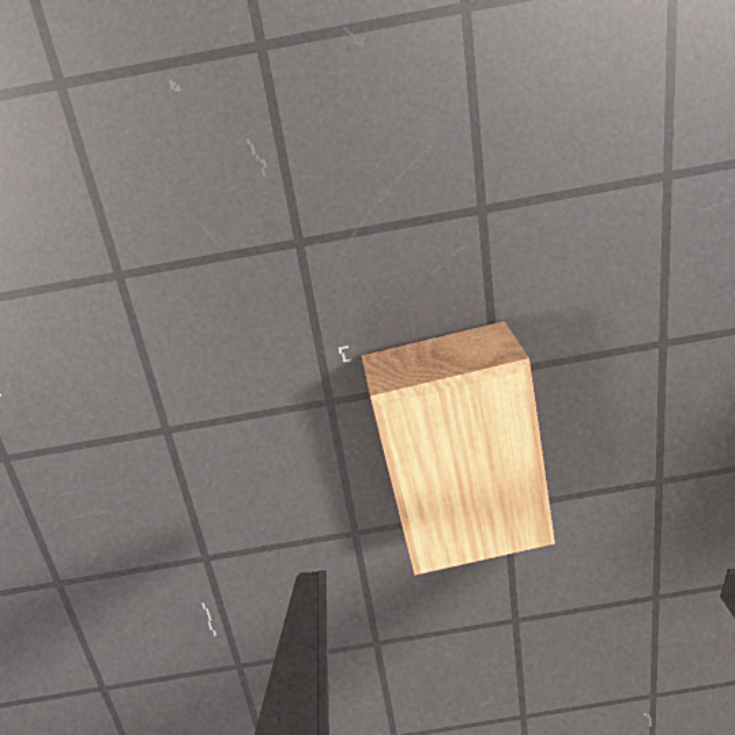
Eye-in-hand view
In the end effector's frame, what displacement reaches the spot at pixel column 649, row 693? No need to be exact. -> Right by 2 in; down by 3 in; forward by 2 in
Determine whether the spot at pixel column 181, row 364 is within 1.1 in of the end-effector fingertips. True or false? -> False
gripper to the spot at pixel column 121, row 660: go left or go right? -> Left
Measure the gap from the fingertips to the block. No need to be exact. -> 1 in
